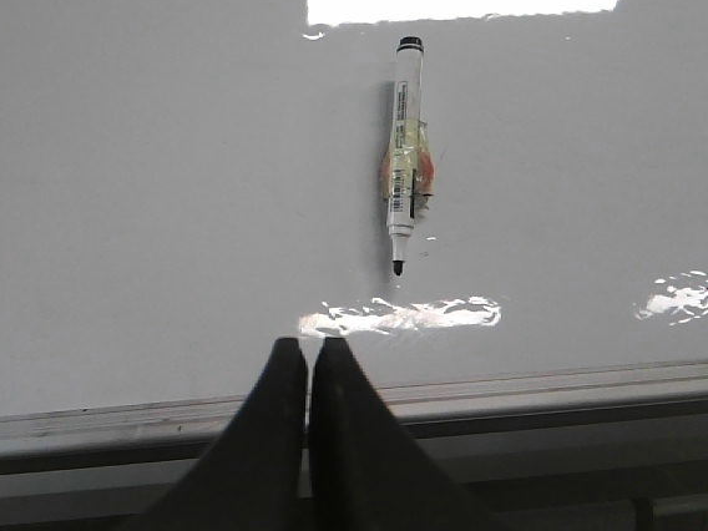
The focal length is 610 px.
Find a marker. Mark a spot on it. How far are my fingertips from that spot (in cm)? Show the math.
Where the fingertips would meet: at (307, 381), depth ~ 11.6 cm
Marker: at (404, 137), depth ~ 33.6 cm
Ahead = object depth - fingertip depth = 33.6 - 11.6 = 22.0 cm
Right of the fingertips ~ 5.2 cm
Down from the fingertips ~ -7.1 cm
Total distance = sqrt(ahead**2 + right**2 + down**2) = sqrt(22.0**2 + 5.2**2 + (-7.1)**2) = 23.7 cm
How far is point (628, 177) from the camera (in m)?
0.368
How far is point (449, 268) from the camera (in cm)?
34.6
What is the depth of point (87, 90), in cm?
35.6
